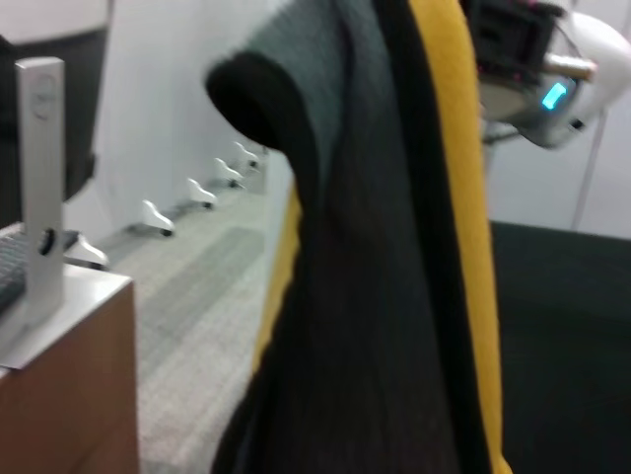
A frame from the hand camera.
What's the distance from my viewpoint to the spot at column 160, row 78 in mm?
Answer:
2607
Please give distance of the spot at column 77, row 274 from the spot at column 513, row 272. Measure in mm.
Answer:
750
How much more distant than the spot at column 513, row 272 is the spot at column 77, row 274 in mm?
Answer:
433
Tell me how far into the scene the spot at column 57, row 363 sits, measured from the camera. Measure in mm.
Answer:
871
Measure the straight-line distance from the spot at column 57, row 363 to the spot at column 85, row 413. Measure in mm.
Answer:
139
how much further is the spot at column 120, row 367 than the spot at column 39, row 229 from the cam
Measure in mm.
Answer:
221
